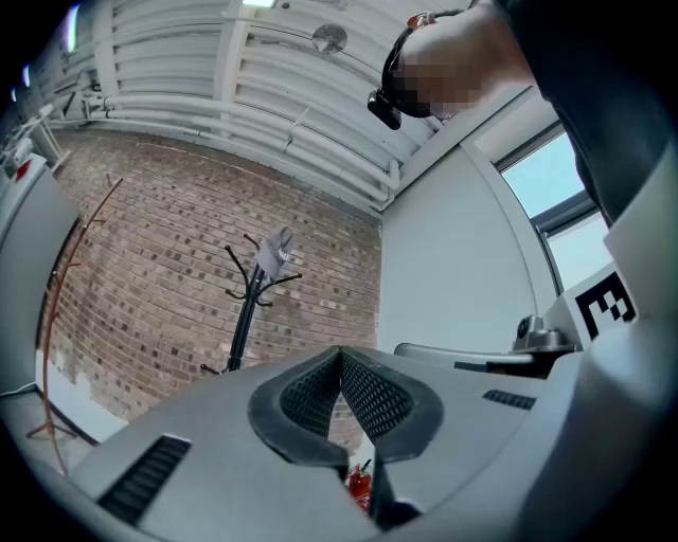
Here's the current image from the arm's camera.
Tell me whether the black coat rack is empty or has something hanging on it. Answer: The black coat rack has a grey item hanging on it.
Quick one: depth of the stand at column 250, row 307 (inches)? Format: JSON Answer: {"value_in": 24.6}
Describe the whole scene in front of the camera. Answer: A fisheye view shows a room with a brick wall, a white ceiling crossed by pipes, and a window on the right. Two coat stands are near the wall, one black and one brown, and gripper jaws fill the lower part of the view. A person in dark clothing leans in from the upper right.
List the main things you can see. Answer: Gripper jaws, two coat stands, brick wall, ceiling pipes, window, person, black-and-white marker
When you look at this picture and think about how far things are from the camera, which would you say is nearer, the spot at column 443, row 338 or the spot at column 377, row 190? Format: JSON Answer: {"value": "spot at column 443, row 338"}
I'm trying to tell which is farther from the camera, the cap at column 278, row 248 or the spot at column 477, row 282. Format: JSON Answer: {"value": "spot at column 477, row 282"}
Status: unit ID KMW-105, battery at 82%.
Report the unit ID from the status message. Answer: The unit ID is KMW-105.
